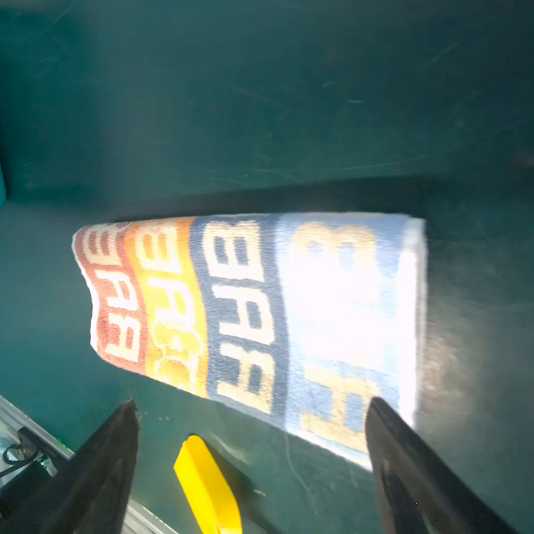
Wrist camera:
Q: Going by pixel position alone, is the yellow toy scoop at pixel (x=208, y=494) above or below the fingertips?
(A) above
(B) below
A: B
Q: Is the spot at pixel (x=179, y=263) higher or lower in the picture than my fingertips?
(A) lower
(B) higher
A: B
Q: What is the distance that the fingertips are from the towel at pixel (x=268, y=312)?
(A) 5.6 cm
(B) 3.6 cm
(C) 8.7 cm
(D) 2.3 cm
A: C
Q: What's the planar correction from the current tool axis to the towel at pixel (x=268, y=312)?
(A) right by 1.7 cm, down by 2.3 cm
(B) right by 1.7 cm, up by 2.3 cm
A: A
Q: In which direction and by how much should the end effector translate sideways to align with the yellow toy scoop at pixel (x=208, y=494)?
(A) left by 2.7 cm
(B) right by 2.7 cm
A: A
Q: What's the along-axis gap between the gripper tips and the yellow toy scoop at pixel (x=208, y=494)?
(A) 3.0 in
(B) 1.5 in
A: A
